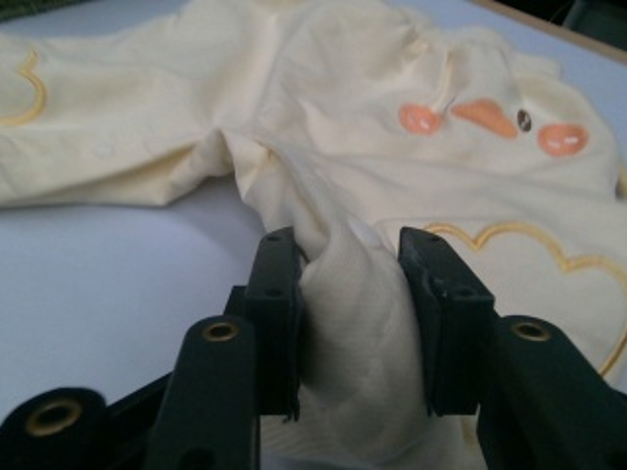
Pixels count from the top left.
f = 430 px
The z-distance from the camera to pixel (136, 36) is 0.26 m.
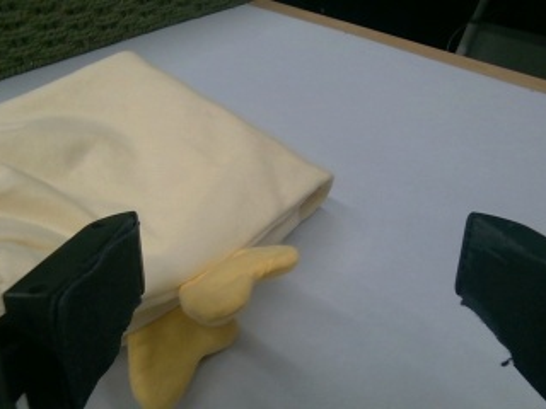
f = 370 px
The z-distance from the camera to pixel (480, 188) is 0.24 m.
